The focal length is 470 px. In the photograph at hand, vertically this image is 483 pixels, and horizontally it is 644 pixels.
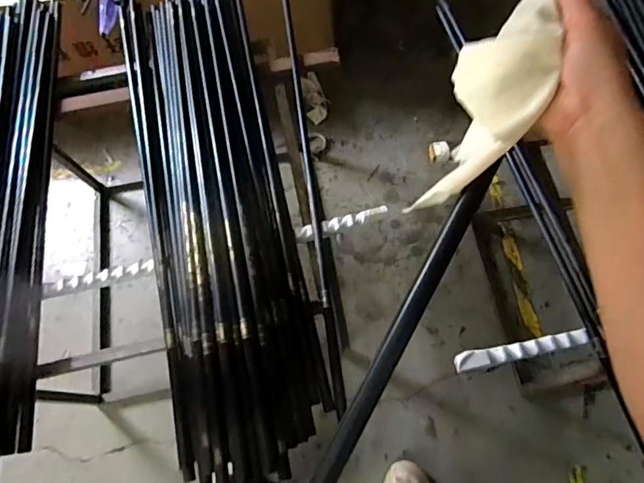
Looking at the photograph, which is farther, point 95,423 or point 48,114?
point 95,423

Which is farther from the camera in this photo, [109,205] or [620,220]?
[109,205]

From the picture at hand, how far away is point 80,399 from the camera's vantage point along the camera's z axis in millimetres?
1284

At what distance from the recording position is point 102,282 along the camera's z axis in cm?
90.3

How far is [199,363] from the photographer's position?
0.78m

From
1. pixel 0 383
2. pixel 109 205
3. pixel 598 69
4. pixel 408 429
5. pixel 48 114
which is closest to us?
pixel 598 69

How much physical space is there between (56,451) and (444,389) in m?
1.00

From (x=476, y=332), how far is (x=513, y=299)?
0.458 ft

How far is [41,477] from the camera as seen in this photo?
1244mm

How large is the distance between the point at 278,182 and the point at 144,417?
2.469ft

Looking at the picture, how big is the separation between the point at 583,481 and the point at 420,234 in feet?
2.42

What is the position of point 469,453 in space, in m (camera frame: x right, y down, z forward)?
(0.374, 0.535, 1.168)

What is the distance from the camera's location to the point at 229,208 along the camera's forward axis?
2.792 ft

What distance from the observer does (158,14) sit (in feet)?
3.53

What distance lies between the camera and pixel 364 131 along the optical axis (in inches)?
59.06

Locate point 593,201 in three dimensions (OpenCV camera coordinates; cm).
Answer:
(17.7, -2.6, 28.8)

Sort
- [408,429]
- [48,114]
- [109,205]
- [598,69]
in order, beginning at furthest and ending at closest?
[109,205] > [408,429] > [48,114] > [598,69]

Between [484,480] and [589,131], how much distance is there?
1.11 meters

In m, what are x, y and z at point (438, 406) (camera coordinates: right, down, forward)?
(0.307, 0.430, 1.210)

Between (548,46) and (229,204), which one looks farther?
(229,204)

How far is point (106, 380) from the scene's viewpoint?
1314 mm

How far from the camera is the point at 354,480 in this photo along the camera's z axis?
3.794 feet

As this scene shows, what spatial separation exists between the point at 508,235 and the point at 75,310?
1.29m
